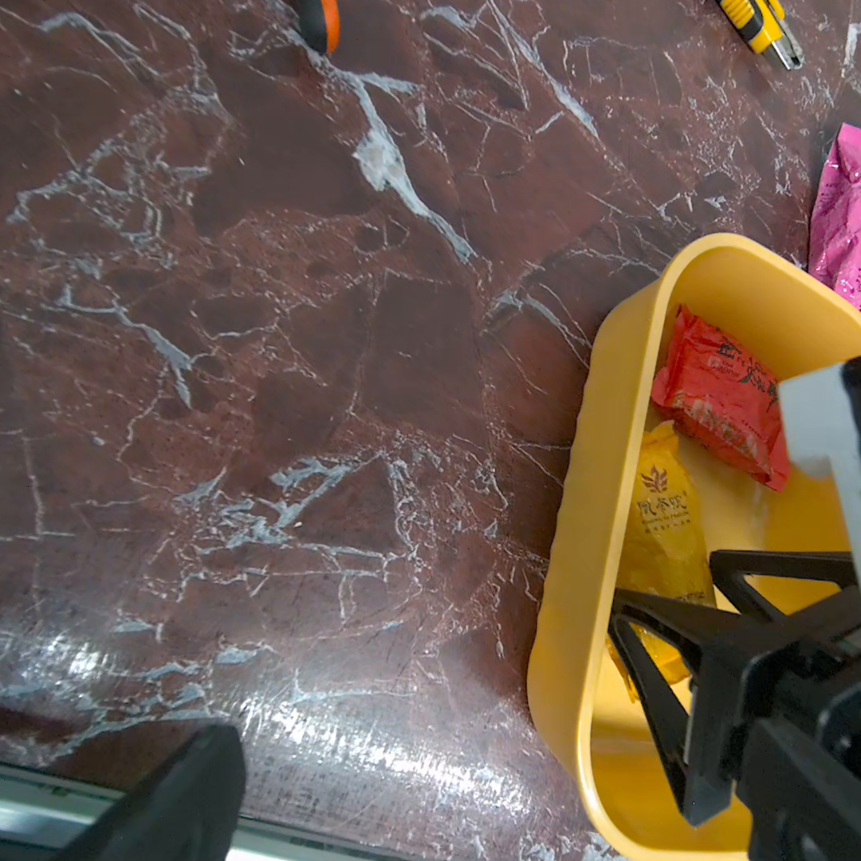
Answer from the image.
> Vertically, in the tool's frame, how far is it from the tool tip's line to the pink sachet?
(A) 5 centimeters down (B) 5 centimeters up
B
> Operator question: is the yellow utility knife on the right of the gripper?
(A) No (B) Yes
B
> How far does the arm still need to advance before the fingertips are even with the yellow utility knife?
(A) 11 centimeters (B) 20 centimeters (C) 58 centimeters (D) 34 centimeters
D
> Test item: indicate whether the pink sachet is located left or right of the gripper.
(A) left (B) right
B
